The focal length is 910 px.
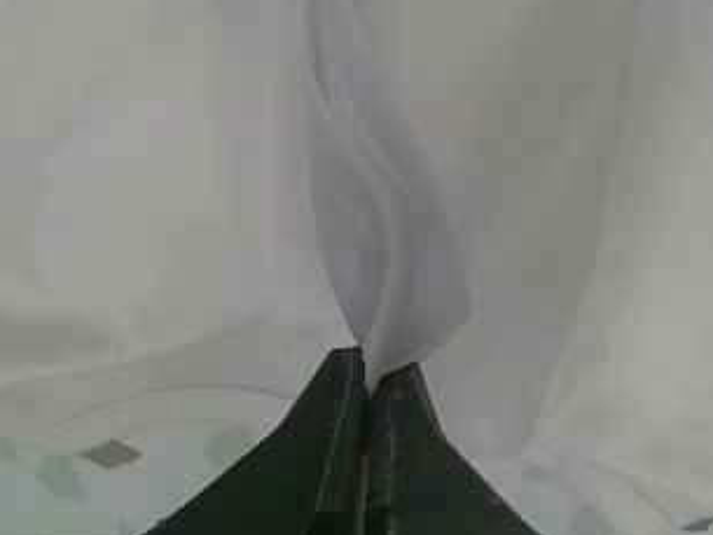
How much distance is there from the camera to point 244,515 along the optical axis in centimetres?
8.5

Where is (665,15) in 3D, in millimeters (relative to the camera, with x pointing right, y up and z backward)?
(74, 61, -211)

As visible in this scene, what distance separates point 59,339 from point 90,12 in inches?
3.73

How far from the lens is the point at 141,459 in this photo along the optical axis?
283 mm

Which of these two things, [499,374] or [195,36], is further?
[499,374]

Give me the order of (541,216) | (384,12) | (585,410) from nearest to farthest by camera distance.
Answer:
(384,12)
(541,216)
(585,410)

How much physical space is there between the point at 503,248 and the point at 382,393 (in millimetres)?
120

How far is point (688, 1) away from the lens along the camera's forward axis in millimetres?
209

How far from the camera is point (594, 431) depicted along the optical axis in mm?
259

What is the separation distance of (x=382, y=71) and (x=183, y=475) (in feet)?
0.468

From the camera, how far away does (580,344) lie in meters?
0.251

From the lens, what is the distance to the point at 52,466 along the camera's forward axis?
0.941 ft

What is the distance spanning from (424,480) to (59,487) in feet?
0.740

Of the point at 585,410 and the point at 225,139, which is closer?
the point at 225,139

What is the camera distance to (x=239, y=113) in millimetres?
232

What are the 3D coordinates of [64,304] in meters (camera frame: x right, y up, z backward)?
(-0.081, -0.010, -0.262)

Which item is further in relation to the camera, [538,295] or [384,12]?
[538,295]

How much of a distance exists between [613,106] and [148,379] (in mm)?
151

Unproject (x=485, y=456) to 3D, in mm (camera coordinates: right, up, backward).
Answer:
(38, -55, -266)

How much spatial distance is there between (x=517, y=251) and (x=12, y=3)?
140mm

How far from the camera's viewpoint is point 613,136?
0.735 feet

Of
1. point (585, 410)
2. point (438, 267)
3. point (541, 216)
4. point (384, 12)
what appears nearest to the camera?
point (438, 267)

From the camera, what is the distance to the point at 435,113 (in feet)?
0.718
